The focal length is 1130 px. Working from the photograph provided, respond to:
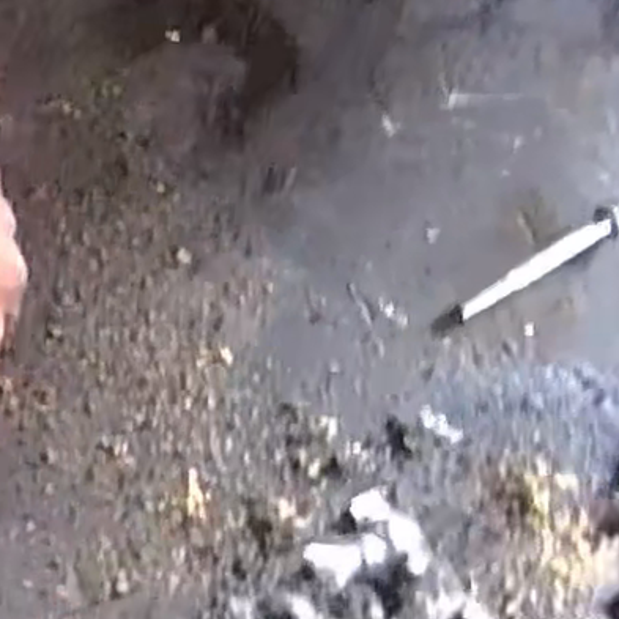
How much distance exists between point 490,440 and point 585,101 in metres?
0.180

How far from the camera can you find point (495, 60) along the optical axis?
0.560 meters

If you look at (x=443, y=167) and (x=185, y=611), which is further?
(x=443, y=167)

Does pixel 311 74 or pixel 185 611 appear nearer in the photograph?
pixel 185 611

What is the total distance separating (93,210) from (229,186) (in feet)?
0.208

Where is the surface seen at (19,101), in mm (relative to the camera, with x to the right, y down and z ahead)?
(-138, -99, 537)

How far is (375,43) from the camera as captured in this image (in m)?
0.565

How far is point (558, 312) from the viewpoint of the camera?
50.6cm

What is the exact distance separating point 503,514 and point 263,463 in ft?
0.336

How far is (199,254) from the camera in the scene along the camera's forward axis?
0.510 m

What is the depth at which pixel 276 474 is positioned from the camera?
1.550ft

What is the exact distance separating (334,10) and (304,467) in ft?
0.781

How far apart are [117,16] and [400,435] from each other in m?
0.252

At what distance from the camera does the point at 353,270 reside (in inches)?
20.10

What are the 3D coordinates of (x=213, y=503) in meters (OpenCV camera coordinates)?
(-0.040, 0.081, 0.467)

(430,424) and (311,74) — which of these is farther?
(311,74)

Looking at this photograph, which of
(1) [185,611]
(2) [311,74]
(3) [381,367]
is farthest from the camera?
(2) [311,74]

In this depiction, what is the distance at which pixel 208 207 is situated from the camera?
0.523 metres

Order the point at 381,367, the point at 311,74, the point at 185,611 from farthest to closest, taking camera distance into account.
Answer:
the point at 311,74 > the point at 381,367 > the point at 185,611

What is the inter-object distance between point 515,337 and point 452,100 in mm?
126

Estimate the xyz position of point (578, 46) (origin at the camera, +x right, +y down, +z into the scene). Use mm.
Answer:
(132, -129, 562)

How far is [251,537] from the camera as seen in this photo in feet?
1.510

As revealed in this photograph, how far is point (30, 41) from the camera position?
550mm
